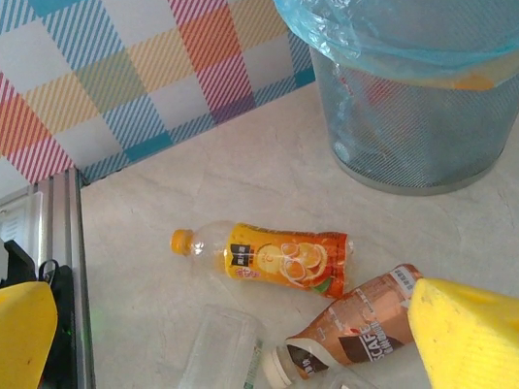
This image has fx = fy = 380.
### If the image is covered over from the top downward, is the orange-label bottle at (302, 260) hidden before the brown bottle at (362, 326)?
yes

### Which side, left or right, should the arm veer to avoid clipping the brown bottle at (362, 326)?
left

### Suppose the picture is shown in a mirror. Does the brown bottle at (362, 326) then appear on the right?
no

